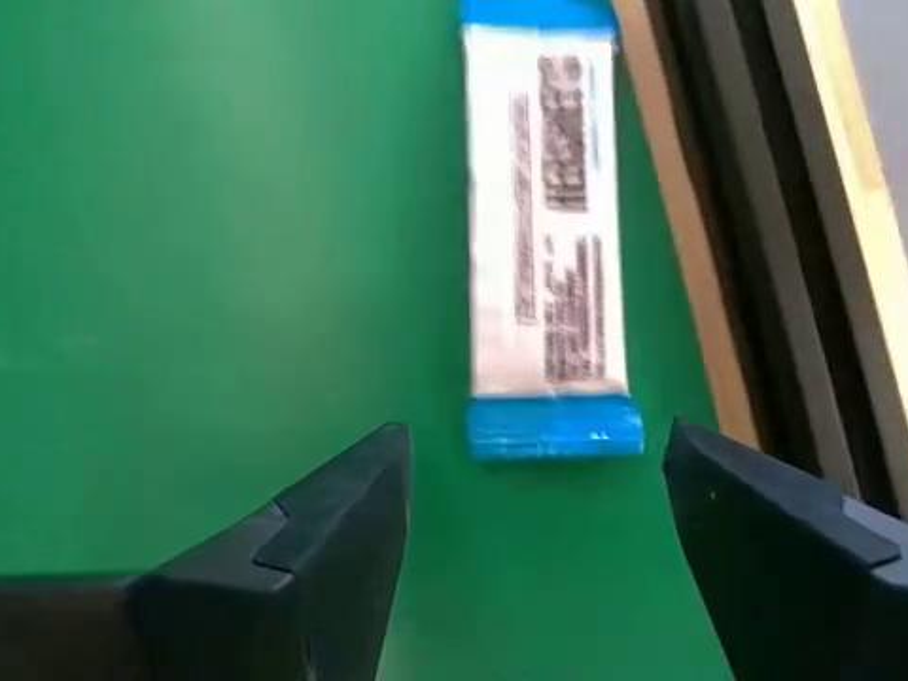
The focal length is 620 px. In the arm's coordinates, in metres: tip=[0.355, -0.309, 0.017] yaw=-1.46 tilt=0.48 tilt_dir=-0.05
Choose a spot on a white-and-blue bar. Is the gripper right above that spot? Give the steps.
White-and-blue bar: pixel (547, 239)
Going straight down, the gripper lands at: (538, 443)
Gap right in the image ~ 0.002 m
Gap up in the image ~ 0.040 m
Image right, in the arm's axes = (cos(yaw), sin(yaw)) = (cos(-1.46), sin(-1.46)) = (0.111, -0.994)
Image up, in the arm's axes = (-sin(yaw), cos(yaw)) = (0.994, 0.111)
Move = gap right * image right + gap up * image up = 0.002 * (0.111, -0.994) + 0.040 * (0.994, 0.111) = (0.040, 0.002) m
New position = tip + move = (0.355, -0.309) + (0.040, 0.002) = (0.395, -0.307) m
Distance to move = sqrt(0.040**2 + 0.002**2) = 0.040 m
Lined up (within 0.02 m)? 0.040 >= 0.02, so no
